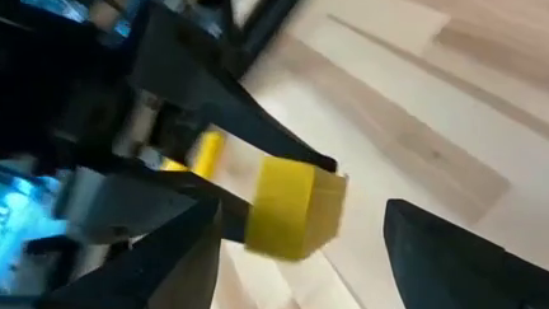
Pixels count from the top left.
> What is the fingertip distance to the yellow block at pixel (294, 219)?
14 millimeters
